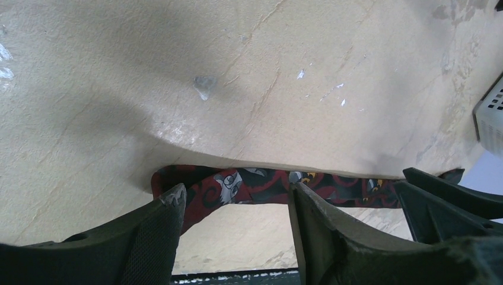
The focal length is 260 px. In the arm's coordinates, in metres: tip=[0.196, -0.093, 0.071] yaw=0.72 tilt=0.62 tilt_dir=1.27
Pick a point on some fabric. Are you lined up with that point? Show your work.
Fabric: at (219, 187)
Going straight down, the gripper lands at: (201, 142)
Gap right in the image: about 0.005 m
Gap up in the image: about -0.037 m
Image right, in the arm's axes = (cos(yaw), sin(yaw)) = (cos(0.72), sin(0.72)) = (0.752, 0.659)
Image up, in the arm's axes = (-sin(yaw), cos(yaw)) = (-0.659, 0.752)
Move = gap right * image right + gap up * image up = 0.005 * (0.752, 0.659) + (-0.037) * (-0.659, 0.752) = (0.028, -0.025) m
Goal = tip + move = (0.196, -0.093) + (0.028, -0.025) = (0.224, -0.118) m
Distance to move = sqrt(0.028^2 + (-0.025)^2) = 0.038 m
Lined up (within 0.02 m)? 0.038 >= 0.02, so no
